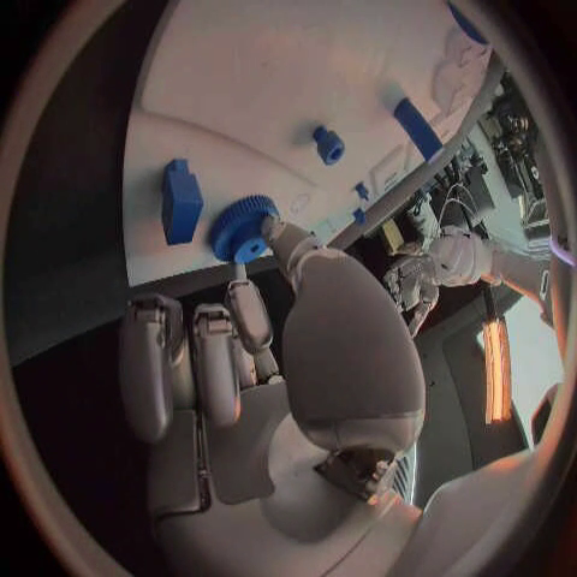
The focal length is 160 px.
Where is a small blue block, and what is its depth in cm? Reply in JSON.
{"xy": [182, 201], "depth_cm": 4.8}
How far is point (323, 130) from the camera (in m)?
0.066
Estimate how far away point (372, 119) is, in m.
0.076
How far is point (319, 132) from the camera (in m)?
0.067
